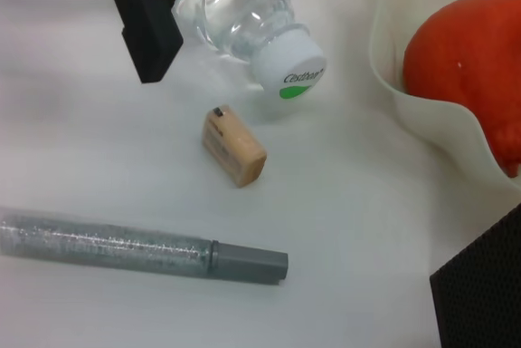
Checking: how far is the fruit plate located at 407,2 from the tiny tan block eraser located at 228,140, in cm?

15.6 centimetres.

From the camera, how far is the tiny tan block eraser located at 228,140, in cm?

23.9 centimetres.

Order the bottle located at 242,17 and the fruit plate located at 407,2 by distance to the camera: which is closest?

The bottle.

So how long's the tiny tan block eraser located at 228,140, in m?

0.036 metres.

